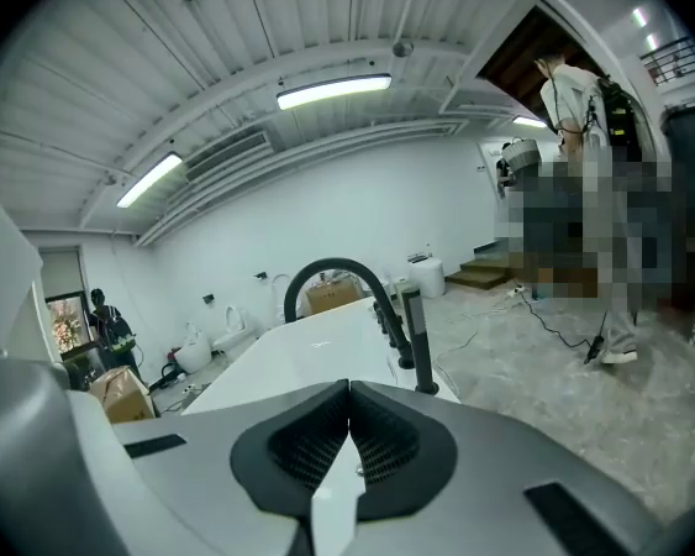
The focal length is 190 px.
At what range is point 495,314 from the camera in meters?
1.778

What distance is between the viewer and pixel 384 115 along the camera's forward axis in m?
3.027

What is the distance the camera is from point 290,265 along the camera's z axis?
3.565 metres

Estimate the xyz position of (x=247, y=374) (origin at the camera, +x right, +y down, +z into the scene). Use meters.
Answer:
(-0.564, 0.547, 0.907)

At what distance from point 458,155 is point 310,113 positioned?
3304 millimetres

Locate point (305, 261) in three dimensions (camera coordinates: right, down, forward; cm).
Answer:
(-81.3, -32.6, 357.4)

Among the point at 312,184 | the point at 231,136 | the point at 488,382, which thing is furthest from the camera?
the point at 312,184

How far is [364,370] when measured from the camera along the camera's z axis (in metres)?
1.352

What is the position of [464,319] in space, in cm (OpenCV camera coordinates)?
(137.5, 47.5, 196.8)

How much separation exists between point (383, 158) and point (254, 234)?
9.916ft

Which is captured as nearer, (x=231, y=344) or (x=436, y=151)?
(x=231, y=344)

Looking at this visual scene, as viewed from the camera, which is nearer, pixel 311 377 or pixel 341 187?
pixel 311 377

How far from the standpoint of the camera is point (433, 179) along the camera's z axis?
355.1 centimetres

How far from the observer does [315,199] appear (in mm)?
3488

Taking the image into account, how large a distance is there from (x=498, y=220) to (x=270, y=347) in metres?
5.158

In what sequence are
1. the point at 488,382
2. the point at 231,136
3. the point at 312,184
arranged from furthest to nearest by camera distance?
the point at 312,184 > the point at 231,136 > the point at 488,382

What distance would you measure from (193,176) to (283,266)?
2.365 m

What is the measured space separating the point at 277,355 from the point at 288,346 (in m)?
0.113

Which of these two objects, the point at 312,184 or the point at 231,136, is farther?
the point at 312,184

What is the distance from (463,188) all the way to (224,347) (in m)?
5.685

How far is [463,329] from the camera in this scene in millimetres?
1792

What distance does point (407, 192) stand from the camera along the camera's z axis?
3.549 meters

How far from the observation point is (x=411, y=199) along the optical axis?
3565 mm
